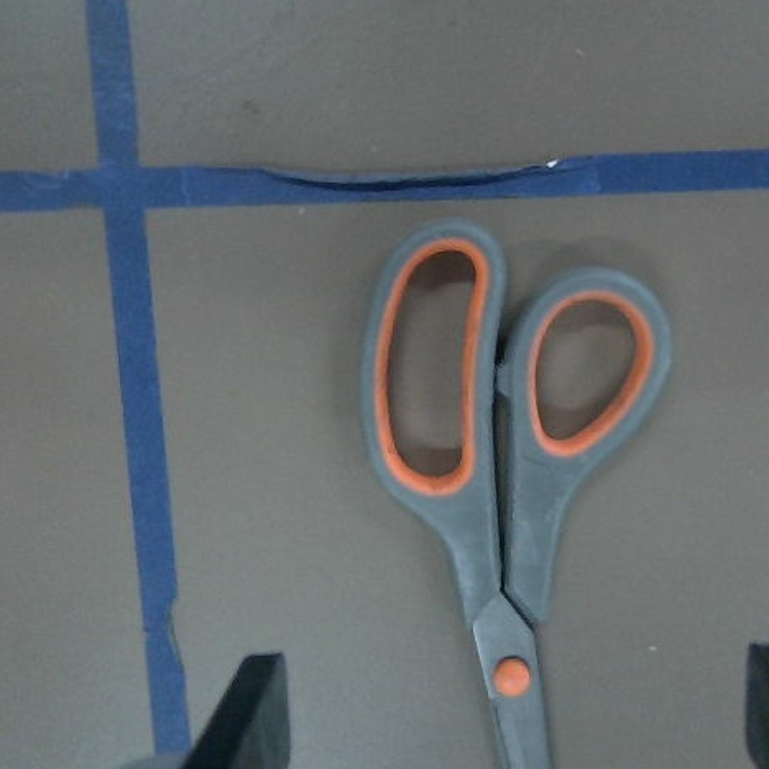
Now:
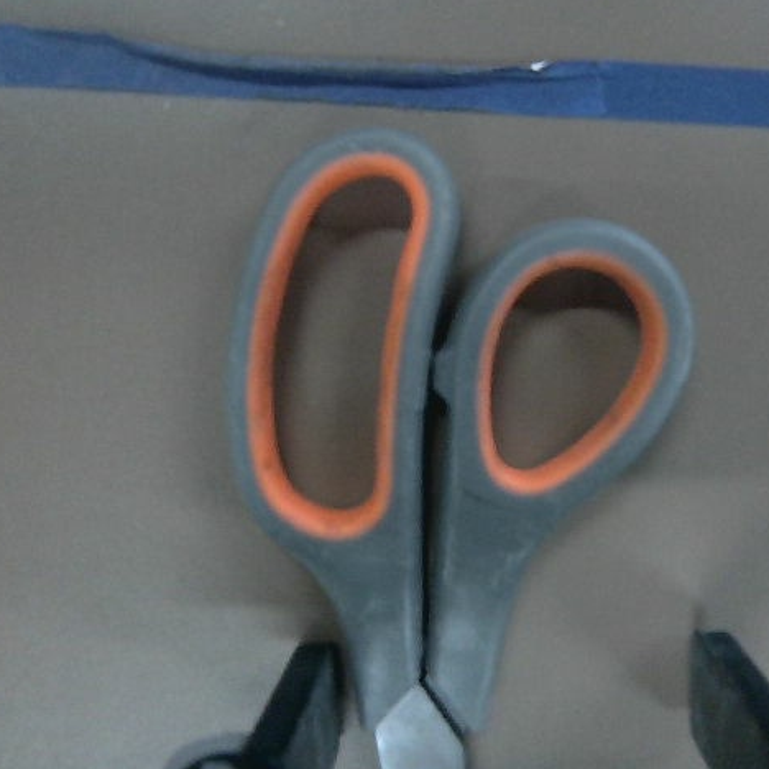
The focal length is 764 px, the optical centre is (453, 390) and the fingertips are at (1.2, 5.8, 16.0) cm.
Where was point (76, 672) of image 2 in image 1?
[261, 603]
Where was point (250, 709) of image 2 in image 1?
[382, 620]
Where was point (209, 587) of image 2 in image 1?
[349, 536]
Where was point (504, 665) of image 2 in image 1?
[558, 575]
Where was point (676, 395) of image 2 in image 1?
[662, 382]
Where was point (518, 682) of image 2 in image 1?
[569, 587]
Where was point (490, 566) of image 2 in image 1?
[544, 506]
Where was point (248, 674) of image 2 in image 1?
[380, 596]
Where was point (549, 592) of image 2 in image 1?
[587, 523]
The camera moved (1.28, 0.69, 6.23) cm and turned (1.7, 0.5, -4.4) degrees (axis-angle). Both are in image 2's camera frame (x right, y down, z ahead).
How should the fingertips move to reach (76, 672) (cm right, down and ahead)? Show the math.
In image 1: (261, 603)
Lens distortion: small
Without the rotation = (261, 603) rotated by (-1.7, -0.5, 4.4) degrees = (235, 612)
Parallax in x = 235 − 76 = 159 px
Pixels from centre = 235 − 453 = -218 px
Depth = (focal length × move right − pixels from centre × move ahead) / parallax = (764 × 1.28 − (-218) × 6.23) / 159 = (977.92 − (-1358.14)) / 159 = 2336.06 / 159 = 14.7 cm
Right of the camera = (x − centre x) × depth / focal length = (76 − 453) × 14.7 / 764 = -7.3 cm
Down from the camera = (y − centre y) × depth / focal length = (672 − 390) × 14.7 / 764 = 5.4 cm
Offset = (right, down, depth) − fingertips = (-7.3, 5.4, 14.7) − (1.2, 5.8, 16.0) = (-8.5, -0.4, -1.3) cm
If I closed now, would that point be between the fingertips? no
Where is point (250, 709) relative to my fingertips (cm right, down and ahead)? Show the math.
In image 1: (382, 620)
Lens distortion: small
Without the rotation = (382, 620) rotated by (-1.7, -0.5, 4.4) degrees = (356, 639)
Parallax in x = 356 − 250 = 106 px
Pixels from centre = 356 − 453 = -97 px
Depth = (focal length × move right − pixels from centre × move ahead) / parallax = (764 × 1.28 − (-97) × 6.23) / 106 = (977.92 − (-604.31)) / 106 = 1582.23 / 106 = 14.9 cm
Right of the camera = (x − centre x) × depth / focal length = (250 − 453) × 14.9 / 764 = -4.0 cm
Down from the camera = (y − centre y) × depth / focal length = (709 − 390) × 14.9 / 764 = 6.2 cm
Offset = (right, down, depth) − fingertips = (-4.0, 6.2, 14.9) − (1.2, 5.8, 16.0) = (-5.2, 0.4, -1.1) cm
If I closed now, would that point be between the fingertips? no
